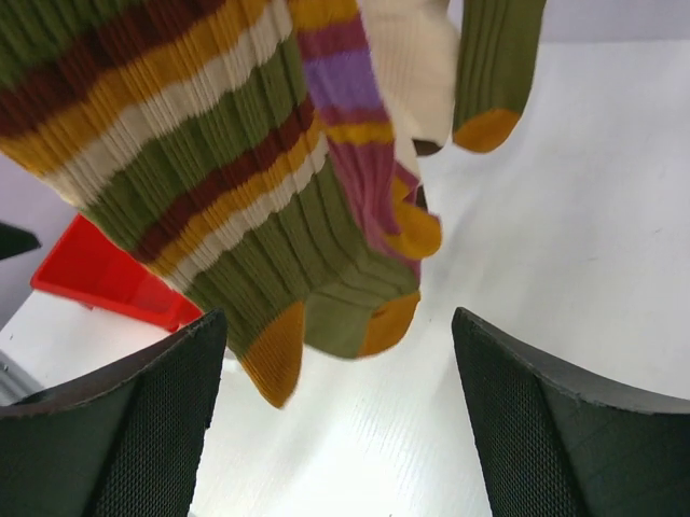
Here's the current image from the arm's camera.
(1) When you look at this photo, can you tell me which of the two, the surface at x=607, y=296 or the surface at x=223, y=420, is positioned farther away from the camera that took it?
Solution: Of the surface at x=607, y=296 and the surface at x=223, y=420, the more distant from the viewpoint is the surface at x=223, y=420.
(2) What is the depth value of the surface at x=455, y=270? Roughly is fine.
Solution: The surface at x=455, y=270 is at a depth of 445 mm.
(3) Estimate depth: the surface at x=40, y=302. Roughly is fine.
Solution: In camera coordinates, the surface at x=40, y=302 has a depth of 676 mm.
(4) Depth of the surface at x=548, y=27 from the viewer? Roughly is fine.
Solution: The distance between the lens and the surface at x=548, y=27 is 556 mm.
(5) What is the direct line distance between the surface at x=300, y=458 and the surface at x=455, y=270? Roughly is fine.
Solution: The distance of the surface at x=300, y=458 from the surface at x=455, y=270 is about 243 mm.
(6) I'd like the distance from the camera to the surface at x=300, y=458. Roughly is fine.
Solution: The depth of the surface at x=300, y=458 is 400 mm.
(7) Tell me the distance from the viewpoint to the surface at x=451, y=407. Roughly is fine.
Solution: The surface at x=451, y=407 has a depth from the camera of 376 mm.
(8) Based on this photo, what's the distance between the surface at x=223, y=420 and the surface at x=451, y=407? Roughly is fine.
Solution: distance from the surface at x=223, y=420 to the surface at x=451, y=407 is roughly 240 mm
